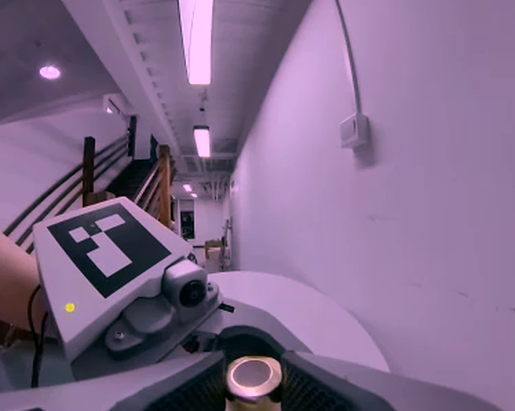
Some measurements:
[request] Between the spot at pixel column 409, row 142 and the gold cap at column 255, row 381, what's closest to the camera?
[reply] The gold cap at column 255, row 381
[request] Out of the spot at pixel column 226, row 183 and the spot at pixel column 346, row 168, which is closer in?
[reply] The spot at pixel column 346, row 168
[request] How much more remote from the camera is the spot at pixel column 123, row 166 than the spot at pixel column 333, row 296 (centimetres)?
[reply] Approximately 406 centimeters
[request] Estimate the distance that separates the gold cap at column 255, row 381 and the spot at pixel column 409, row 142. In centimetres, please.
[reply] Approximately 57 centimeters
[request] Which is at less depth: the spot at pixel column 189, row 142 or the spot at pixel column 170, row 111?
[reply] The spot at pixel column 170, row 111
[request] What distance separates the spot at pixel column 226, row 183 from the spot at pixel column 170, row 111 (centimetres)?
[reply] Approximately 229 centimeters
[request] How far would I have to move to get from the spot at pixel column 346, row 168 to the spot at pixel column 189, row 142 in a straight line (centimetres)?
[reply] Approximately 383 centimeters
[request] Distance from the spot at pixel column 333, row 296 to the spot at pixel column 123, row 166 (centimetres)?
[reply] Approximately 563 centimeters
